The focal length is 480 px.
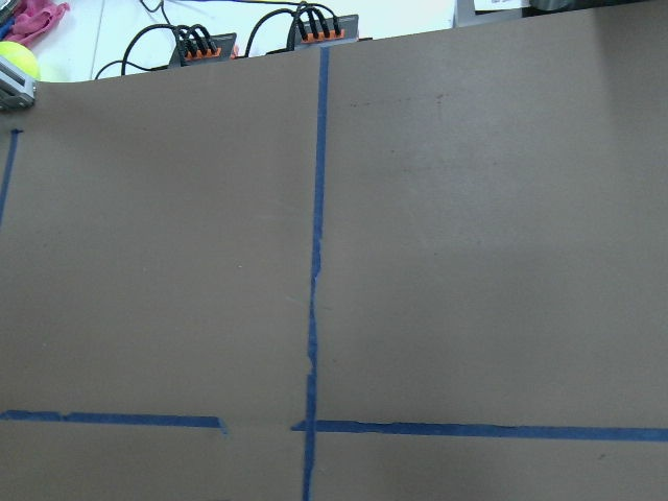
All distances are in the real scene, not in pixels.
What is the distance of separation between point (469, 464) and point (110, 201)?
0.463 metres

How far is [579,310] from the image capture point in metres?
0.416

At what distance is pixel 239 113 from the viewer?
543 mm

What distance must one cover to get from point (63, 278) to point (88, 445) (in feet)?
0.602

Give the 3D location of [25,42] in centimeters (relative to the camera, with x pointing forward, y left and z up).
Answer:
(79.2, 51.1, 34.1)

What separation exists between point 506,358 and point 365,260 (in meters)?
0.154

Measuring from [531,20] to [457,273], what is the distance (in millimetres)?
275

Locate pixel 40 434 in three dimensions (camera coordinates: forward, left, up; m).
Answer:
(0.498, 0.306, -0.193)

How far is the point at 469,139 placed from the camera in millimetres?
476

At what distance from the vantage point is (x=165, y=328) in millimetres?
498

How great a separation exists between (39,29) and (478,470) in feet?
2.969

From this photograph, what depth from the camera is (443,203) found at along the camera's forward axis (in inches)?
18.35

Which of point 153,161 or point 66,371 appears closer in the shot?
point 66,371

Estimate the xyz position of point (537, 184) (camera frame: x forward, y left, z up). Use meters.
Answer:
(0.450, -0.188, 0.060)

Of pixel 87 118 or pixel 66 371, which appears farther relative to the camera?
pixel 87 118

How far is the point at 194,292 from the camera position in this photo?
0.501 metres

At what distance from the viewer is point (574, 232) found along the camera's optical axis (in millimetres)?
432

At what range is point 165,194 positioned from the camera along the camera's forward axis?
53.9 cm

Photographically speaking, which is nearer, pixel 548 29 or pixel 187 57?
pixel 548 29

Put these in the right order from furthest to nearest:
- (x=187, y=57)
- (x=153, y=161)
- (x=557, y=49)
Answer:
(x=187, y=57), (x=153, y=161), (x=557, y=49)

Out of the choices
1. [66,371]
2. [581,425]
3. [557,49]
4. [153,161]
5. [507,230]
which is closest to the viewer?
[581,425]

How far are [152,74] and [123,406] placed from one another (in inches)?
15.11

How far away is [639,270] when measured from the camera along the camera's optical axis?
41.3 cm
